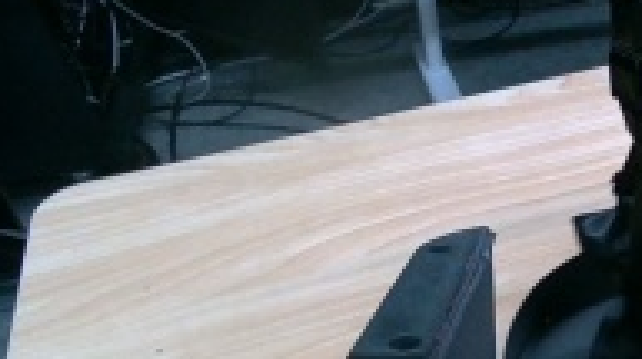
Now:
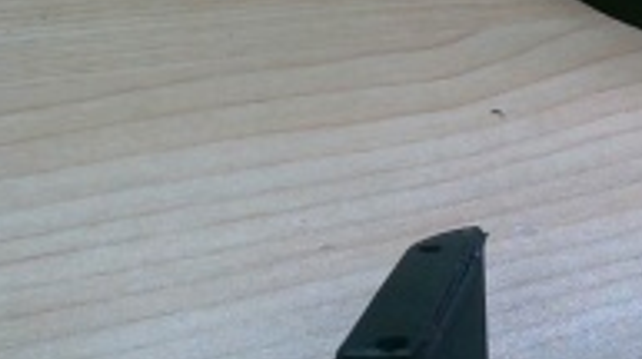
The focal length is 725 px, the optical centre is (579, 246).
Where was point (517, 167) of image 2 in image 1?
out of view
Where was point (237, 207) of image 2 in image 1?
out of view
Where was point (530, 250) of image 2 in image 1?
out of view
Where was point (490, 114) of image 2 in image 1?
out of view
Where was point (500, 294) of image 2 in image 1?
out of view
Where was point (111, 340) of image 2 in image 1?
out of view
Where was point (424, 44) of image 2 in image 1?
out of view
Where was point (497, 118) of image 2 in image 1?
out of view
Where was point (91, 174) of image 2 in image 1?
out of view
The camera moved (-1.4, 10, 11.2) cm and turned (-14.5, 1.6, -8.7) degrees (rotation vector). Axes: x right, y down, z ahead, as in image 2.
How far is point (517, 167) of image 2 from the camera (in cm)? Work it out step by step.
Same point in image 1: out of view, so can't triangulate
Depth ≈ 14.8 cm
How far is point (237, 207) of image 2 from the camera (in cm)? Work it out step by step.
Same point in image 1: out of view, so can't triangulate
Depth ≈ 13.6 cm
